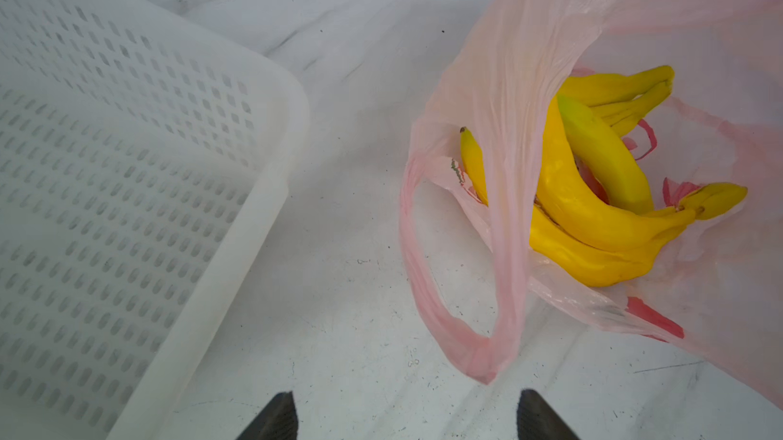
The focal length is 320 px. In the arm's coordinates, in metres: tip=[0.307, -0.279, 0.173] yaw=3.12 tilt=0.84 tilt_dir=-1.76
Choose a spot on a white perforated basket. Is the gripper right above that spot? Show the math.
White perforated basket: at (69, 182)
Where the gripper would land: (356, 372)
Gap right in the picture ~ -0.220 m
Gap up in the picture ~ 0.125 m
Picture right, in the arm's axes = (cos(yaw), sin(yaw)) = (cos(3.12), sin(3.12)) = (-1.000, 0.022)
Picture up, in the arm's axes = (-sin(yaw), cos(yaw)) = (-0.022, -1.000)
Move = gap right * picture right + gap up * picture up = -0.220 * (-1.000, 0.022) + 0.125 * (-0.022, -1.000) = (0.217, -0.130) m
Target = tip + move = (0.307, -0.279) + (0.217, -0.130) = (0.524, -0.409) m
Distance to move = sqrt(0.217**2 + (-0.130)**2) = 0.253 m
Lined up (within 0.02 m)? 0.253 >= 0.02, so no
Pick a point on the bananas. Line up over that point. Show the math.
Bananas: at (587, 212)
Where the gripper would land: (356, 372)
Gap right in the picture ~ 0.168 m
Gap up in the picture ~ 0.107 m
Picture right, in the arm's axes = (cos(yaw), sin(yaw)) = (cos(3.12), sin(3.12)) = (-1.000, 0.022)
Picture up, in the arm's axes = (-sin(yaw), cos(yaw)) = (-0.022, -1.000)
Move = gap right * picture right + gap up * picture up = 0.168 * (-1.000, 0.022) + 0.107 * (-0.022, -1.000) = (-0.170, -0.103) m
Target = tip + move = (0.307, -0.279) + (-0.170, -0.103) = (0.137, -0.382) m
Distance to move = sqrt((-0.170)**2 + (-0.103)**2) = 0.199 m
Lined up before moving (within 0.02 m)? 0.199 >= 0.02, so no
